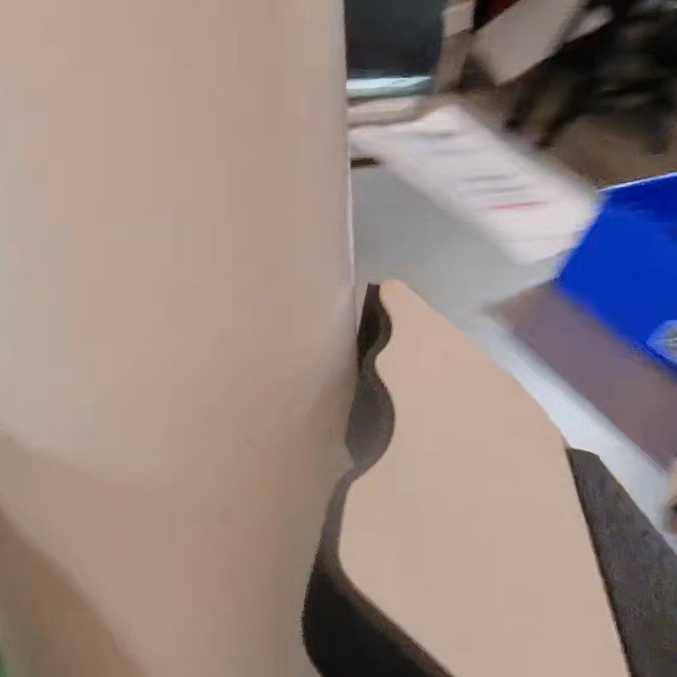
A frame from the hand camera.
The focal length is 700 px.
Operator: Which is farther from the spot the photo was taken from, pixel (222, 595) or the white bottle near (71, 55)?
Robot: pixel (222, 595)
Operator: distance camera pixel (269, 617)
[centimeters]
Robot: ~11.1cm
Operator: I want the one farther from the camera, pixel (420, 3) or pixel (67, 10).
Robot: pixel (420, 3)
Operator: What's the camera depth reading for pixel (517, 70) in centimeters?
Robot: ~356.2cm
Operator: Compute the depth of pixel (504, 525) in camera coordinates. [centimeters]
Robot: ~8.5cm
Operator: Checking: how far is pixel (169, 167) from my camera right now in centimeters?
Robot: ~8.2cm
